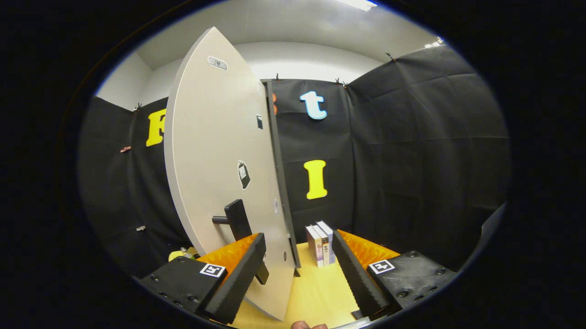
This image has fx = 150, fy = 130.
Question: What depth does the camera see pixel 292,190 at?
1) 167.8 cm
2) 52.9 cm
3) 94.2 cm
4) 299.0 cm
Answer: 3)

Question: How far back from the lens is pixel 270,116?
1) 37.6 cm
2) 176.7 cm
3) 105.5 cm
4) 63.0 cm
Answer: 1)

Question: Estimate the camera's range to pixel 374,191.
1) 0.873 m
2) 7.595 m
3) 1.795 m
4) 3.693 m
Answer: 1)

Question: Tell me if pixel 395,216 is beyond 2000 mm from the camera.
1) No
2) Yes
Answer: 1)

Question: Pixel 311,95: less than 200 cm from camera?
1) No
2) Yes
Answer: 2)

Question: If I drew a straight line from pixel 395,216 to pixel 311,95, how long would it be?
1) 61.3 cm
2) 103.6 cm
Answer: 2)

